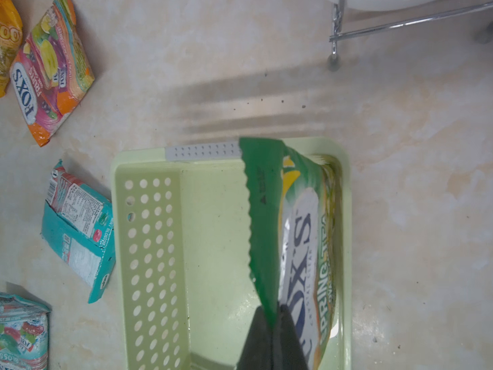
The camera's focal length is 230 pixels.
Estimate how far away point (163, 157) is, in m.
0.19
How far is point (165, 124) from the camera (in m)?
0.29
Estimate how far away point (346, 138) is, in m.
0.22
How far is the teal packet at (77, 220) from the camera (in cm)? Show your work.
Actual size ~ 16.2 cm
Opposite edges: (49, 180), (112, 270)
Apparent size = sqrt((112 - 49)**2 + (270 - 180)**2) = 110 px
Distance from the camera = focal length * actual size / apparent size = 230 * 16.2 / 110 = 33.9 cm
